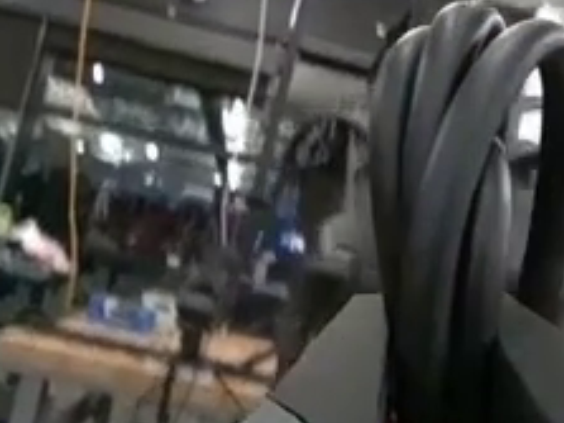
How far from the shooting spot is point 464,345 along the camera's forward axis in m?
0.09

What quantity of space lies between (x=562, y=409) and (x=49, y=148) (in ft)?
16.16

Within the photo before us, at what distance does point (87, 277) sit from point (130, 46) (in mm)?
1353

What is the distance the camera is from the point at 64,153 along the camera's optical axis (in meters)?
4.79

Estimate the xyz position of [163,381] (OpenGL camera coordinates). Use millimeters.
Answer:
(-270, -390, -1929)

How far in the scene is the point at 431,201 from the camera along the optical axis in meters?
0.09

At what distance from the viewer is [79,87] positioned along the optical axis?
189.83 inches

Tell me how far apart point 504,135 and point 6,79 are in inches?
197.67

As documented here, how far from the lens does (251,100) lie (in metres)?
4.86

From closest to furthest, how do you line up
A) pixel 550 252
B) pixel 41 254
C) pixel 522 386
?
pixel 522 386, pixel 550 252, pixel 41 254

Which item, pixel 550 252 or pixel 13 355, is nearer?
pixel 550 252

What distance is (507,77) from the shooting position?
0.09 meters

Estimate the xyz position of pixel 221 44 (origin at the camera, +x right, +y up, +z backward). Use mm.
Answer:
(-350, 991, -4866)

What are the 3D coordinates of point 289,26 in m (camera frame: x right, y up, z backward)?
(0.054, 1.107, -4.884)

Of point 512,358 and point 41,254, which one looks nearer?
point 512,358

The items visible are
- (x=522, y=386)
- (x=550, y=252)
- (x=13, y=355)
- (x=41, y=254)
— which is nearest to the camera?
(x=522, y=386)

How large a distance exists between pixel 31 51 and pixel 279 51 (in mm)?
1429

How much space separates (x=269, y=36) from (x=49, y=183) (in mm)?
1530

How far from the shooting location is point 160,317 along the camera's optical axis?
8.185 ft

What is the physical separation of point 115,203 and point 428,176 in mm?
4795

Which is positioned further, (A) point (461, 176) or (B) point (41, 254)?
(B) point (41, 254)

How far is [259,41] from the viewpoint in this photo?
15.946 feet

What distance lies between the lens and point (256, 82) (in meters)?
4.86
